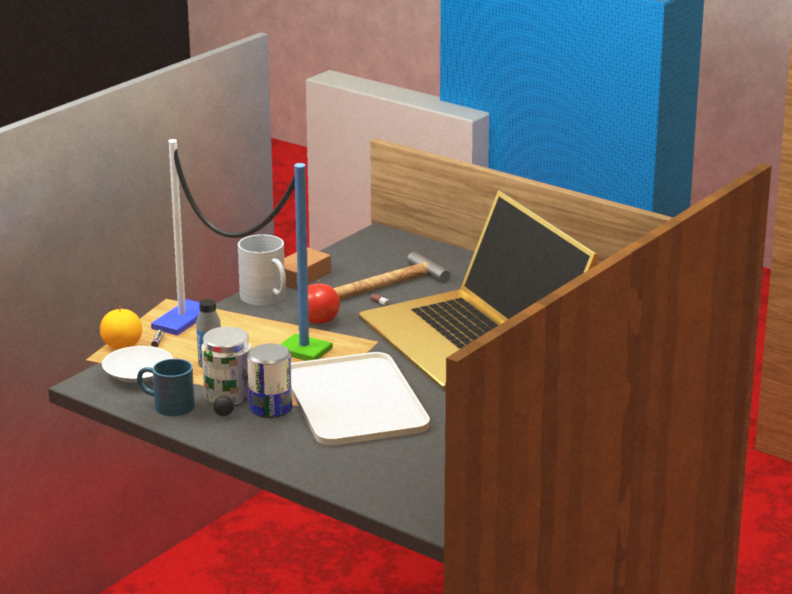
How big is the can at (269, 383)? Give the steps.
Physical span: about 12.7 cm
Opposite edges: (268, 343), (271, 417)
Span in pixels = sqrt((271 - 268)^2 + (417 - 343)^2) = 74 px
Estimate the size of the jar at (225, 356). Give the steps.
Physical span: about 11.7 cm
Opposite edges: (224, 395), (227, 327)
Span in pixels = sqrt((227 - 224)^2 + (395 - 327)^2) = 68 px
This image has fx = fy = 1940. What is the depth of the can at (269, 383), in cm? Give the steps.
Distance from the camera = focal length * physical span / span in pixels = 1940 * 12.7 / 74 = 332.9 cm
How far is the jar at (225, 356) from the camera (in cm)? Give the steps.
Distance from the camera = focal length * physical span / span in pixels = 1940 * 11.7 / 68 = 333.8 cm
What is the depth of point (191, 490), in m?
4.319
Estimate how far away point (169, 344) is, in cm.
357.0
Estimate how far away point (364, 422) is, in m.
3.292
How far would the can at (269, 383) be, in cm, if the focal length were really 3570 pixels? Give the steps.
Distance from the camera = focal length * physical span / span in pixels = 3570 * 12.7 / 74 = 612.7 cm
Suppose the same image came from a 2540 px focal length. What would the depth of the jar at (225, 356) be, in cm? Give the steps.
Distance from the camera = focal length * physical span / span in pixels = 2540 * 11.7 / 68 = 437.0 cm
